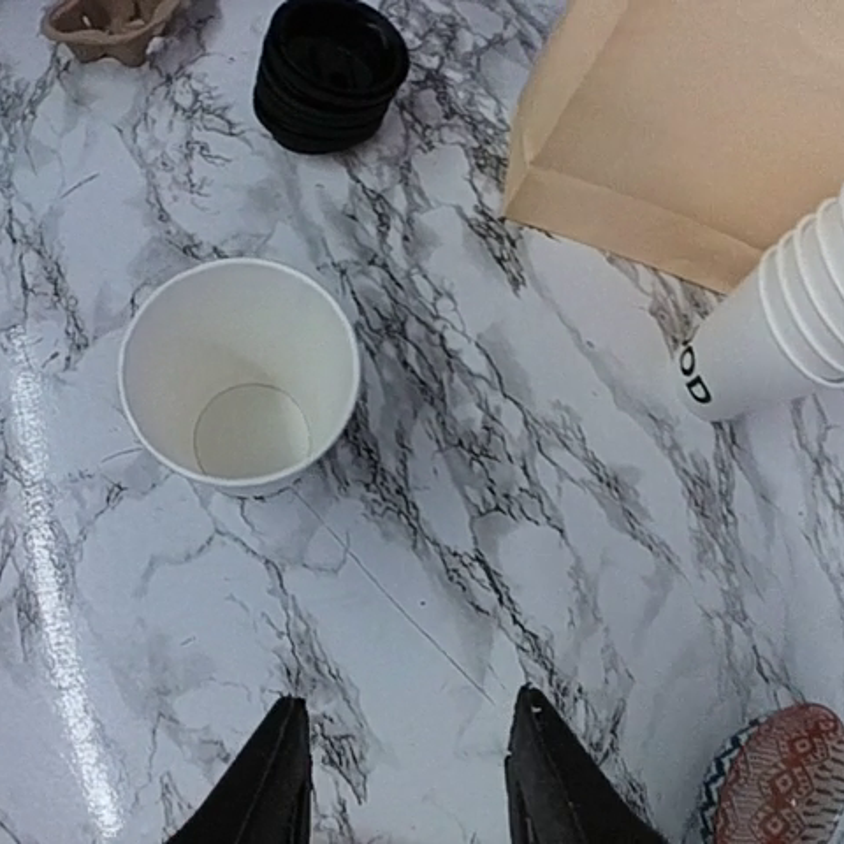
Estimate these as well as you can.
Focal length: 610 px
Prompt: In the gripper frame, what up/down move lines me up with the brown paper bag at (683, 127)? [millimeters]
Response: up: 106

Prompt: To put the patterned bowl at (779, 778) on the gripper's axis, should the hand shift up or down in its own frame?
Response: down

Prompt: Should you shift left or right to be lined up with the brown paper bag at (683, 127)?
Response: right

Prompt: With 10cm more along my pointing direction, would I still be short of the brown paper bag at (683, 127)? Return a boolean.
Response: True

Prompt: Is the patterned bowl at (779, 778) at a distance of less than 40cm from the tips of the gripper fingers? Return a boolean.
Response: True

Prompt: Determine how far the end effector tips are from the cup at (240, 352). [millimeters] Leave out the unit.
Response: 221

